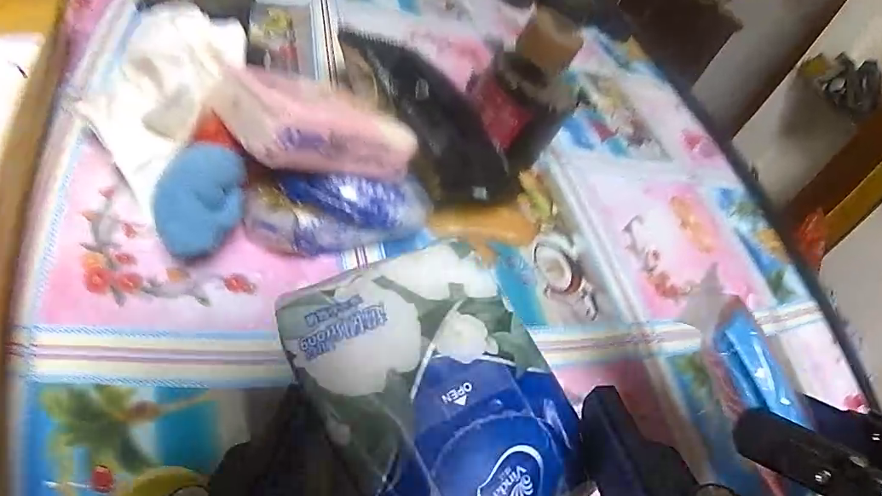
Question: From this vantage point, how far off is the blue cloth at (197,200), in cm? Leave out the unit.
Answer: 18.0

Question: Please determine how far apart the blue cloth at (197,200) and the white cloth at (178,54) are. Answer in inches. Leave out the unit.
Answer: 2.6

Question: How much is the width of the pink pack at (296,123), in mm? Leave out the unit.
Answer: 33

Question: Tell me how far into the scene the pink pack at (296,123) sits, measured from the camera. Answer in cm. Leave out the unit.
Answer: 17.4

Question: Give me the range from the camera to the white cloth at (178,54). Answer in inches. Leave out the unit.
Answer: 7.2

